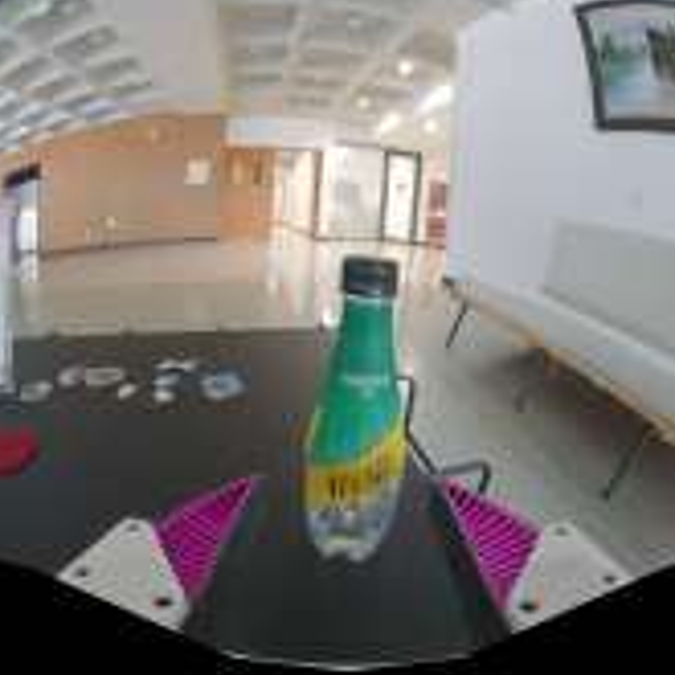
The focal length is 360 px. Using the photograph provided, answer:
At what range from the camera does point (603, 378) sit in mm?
868

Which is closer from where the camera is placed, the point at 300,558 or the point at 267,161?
the point at 300,558

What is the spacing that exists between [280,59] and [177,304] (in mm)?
4243

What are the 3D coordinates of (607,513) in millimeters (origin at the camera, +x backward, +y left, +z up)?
(-669, -737, -478)

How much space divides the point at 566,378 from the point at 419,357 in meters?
0.804

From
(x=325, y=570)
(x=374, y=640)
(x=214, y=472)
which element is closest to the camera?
(x=374, y=640)

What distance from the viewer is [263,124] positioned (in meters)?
6.539

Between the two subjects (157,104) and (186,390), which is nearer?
(186,390)

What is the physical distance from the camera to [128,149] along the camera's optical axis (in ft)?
18.804

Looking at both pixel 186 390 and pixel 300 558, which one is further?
pixel 186 390

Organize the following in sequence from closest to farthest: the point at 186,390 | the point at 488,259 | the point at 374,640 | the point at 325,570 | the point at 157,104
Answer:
the point at 374,640
the point at 325,570
the point at 186,390
the point at 488,259
the point at 157,104

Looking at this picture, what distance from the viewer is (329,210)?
7.319 metres

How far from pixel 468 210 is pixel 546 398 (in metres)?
2.258

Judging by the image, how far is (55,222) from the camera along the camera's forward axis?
562.4 centimetres

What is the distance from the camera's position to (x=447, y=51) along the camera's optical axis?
3.511 m

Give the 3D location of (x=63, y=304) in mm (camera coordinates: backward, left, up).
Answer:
(-2729, 2707, 343)

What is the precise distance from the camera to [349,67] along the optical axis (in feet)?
14.781

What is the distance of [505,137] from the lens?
2.361 meters

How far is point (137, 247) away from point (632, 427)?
25.670 ft

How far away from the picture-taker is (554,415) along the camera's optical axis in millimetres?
1221

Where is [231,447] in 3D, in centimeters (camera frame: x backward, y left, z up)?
(-35.6, 11.3, -11.6)

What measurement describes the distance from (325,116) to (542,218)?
244.36 inches

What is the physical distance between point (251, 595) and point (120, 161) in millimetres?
8147
